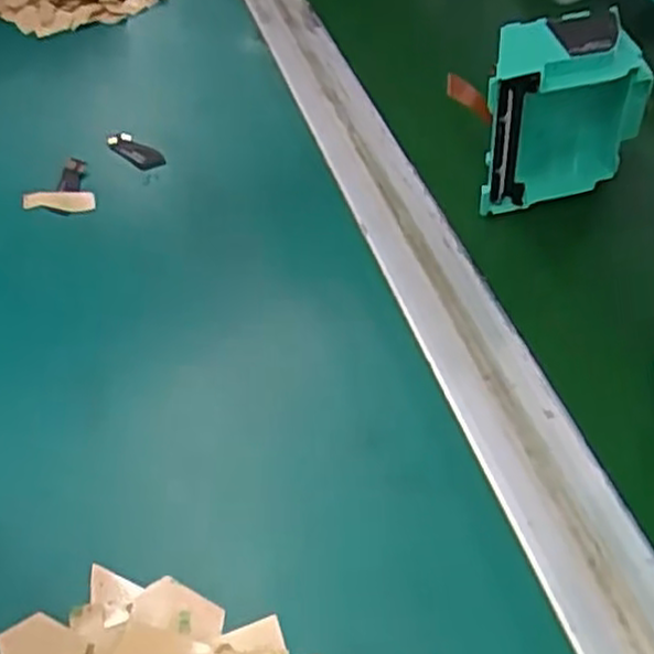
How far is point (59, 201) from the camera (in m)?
0.395
